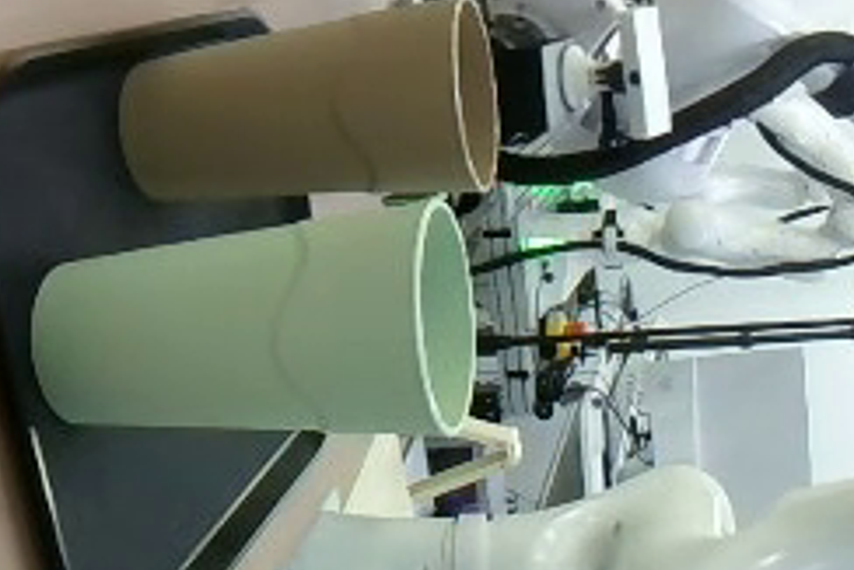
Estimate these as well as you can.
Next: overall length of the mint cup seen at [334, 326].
approximately 16.8 cm
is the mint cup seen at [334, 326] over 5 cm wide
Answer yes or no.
yes
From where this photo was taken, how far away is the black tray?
approximately 59.8 cm
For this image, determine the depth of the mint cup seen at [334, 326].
approximately 41.7 cm
